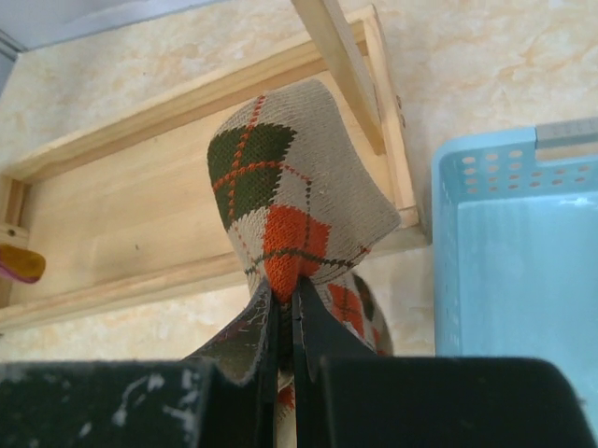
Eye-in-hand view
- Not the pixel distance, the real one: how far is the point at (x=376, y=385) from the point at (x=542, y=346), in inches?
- 12.3 inches.
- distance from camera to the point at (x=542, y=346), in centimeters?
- 28.5 centimeters.
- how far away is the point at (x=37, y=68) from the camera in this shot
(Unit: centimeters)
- 74.4 centimeters.
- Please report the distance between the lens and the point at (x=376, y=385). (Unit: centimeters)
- 3.2 centimeters.
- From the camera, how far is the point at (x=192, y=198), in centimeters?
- 46.7 centimeters.
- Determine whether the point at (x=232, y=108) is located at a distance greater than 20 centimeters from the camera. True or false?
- True.
